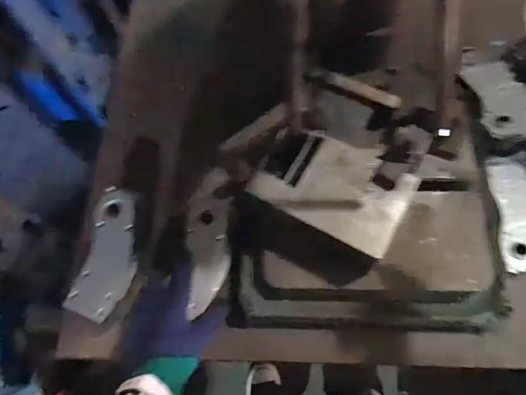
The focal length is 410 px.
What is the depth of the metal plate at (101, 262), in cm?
58.4
